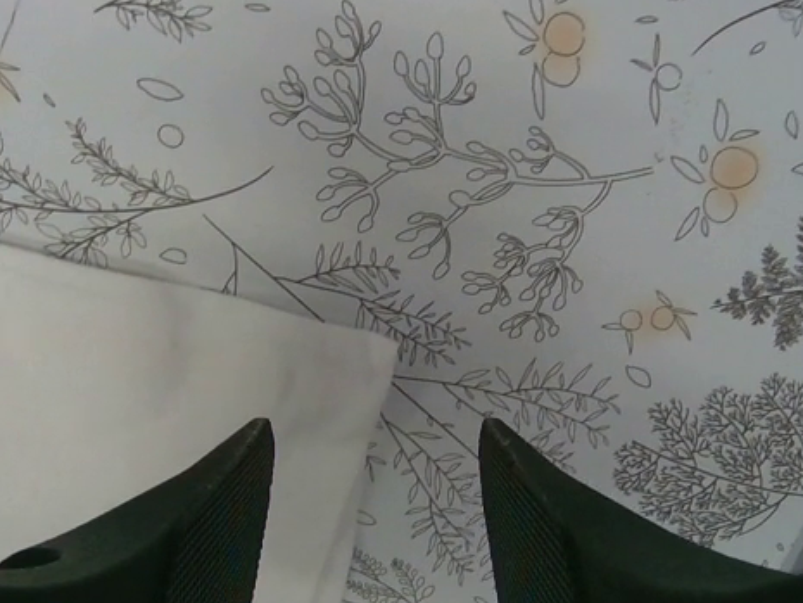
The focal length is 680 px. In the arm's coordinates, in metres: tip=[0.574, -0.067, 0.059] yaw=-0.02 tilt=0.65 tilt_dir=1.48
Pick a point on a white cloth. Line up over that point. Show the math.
White cloth: at (12, 391)
Going straight down, the gripper lands at: (368, 381)
Offset right in the image ≈ -0.099 m
Offset up in the image ≈ -0.002 m
Image right, in the arm's axes = (cos(yaw), sin(yaw)) = (cos(-0.02), sin(-0.02)) = (1.000, -0.020)
Image up, in the arm's axes = (-sin(yaw), cos(yaw)) = (0.020, 1.000)
Move = offset right · image right + offset up · image up = -0.099 · (1.000, -0.020) + (-0.002) · (0.020, 1.000) = (-0.099, 0.000) m
Goal = tip + move = (0.574, -0.067) + (-0.099, 0.000) = (0.475, -0.067) m
Length of the move = √((-0.099)² + 0.000²) = 0.099 m
Already lined up (within 0.02 m)? 0.099 ≥ 0.02, so no
